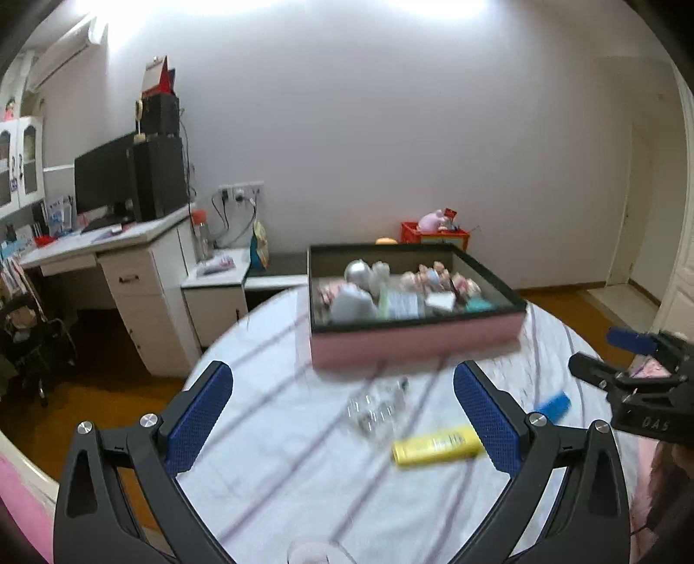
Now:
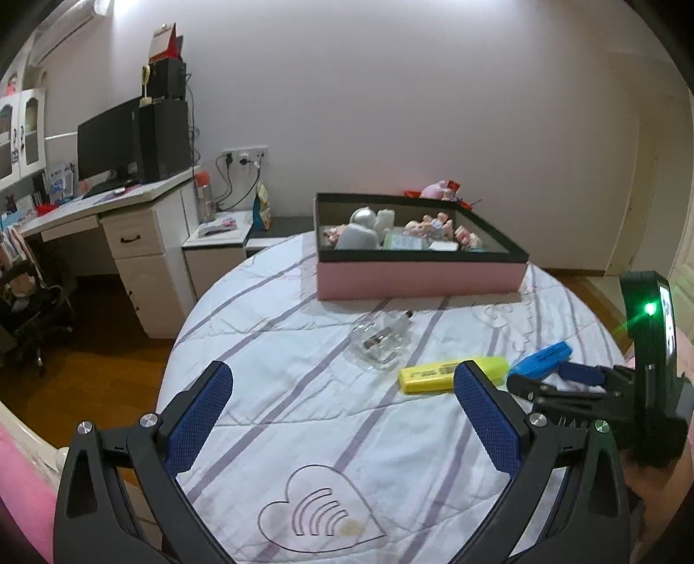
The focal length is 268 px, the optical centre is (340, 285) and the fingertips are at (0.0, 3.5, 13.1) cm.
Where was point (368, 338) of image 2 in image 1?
[364, 417]
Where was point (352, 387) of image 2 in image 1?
[348, 463]
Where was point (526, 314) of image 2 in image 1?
[524, 366]
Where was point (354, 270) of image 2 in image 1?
[348, 341]
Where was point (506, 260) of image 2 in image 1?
[504, 313]
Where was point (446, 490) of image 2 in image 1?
[434, 556]
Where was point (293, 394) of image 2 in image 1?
[291, 471]
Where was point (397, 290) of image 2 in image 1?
[393, 353]
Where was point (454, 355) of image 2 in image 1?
[449, 423]
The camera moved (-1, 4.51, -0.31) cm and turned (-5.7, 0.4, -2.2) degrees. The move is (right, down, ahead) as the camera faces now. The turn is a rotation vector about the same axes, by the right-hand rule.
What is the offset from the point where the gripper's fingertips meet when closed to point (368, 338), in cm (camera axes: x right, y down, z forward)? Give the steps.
Match in image 1: (364, 417)
Lens distortion: too large to triangulate
Depth by eye ≈ 22.5 cm
Right of the camera = (x - centre x) * depth / focal length = (368 - 340) * 22.5 / 268 = 2.4 cm
Down from the camera = (y - centre y) * depth / focal length = (338 - 285) * 22.5 / 268 = 4.4 cm
From the fingertips = (right, down, depth) - fingertips = (2.4, 4.4, 22.5) - (0.0, 3.5, 13.1) = (2.4, 0.9, 9.4) cm
Between the fingers? no
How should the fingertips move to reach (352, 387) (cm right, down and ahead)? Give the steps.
Match in image 1: (348, 463)
Lens distortion: too large to triangulate
Depth by eye ≈ 19.5 cm
Right of the camera ≈ 1.0 cm
Down from the camera ≈ 7.8 cm
From the fingertips = (right, down, depth) - fingertips = (1.0, 7.8, 19.5) - (0.0, 3.5, 13.1) = (1.0, 4.3, 6.4) cm
Between the fingers? no
